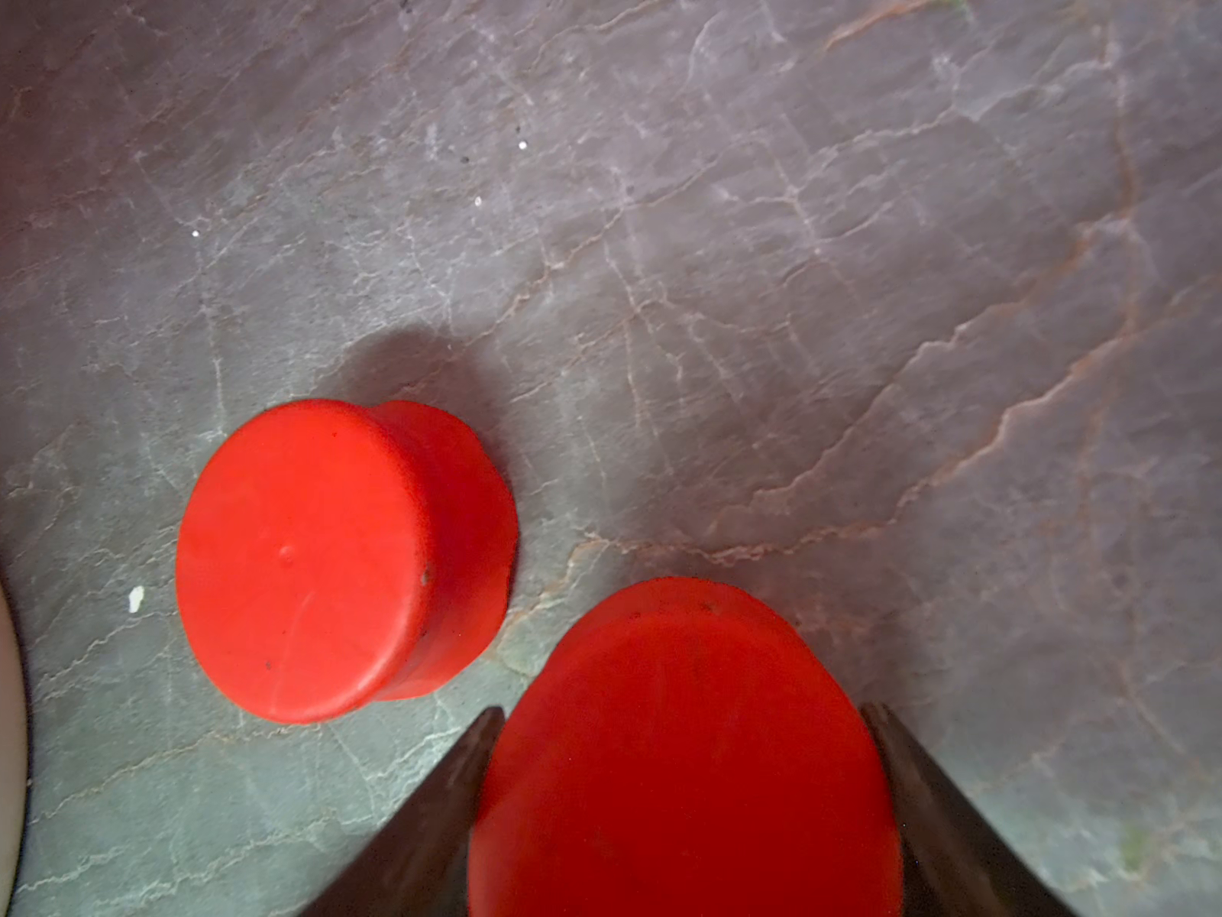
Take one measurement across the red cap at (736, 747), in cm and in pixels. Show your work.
Actual span ~ 5.6 cm
Opposite edges: (496, 747), (874, 747)
Span in the image = 874 - 496 = 378 px
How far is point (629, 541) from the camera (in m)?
0.126
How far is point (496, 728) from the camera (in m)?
0.087
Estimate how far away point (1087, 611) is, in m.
0.106
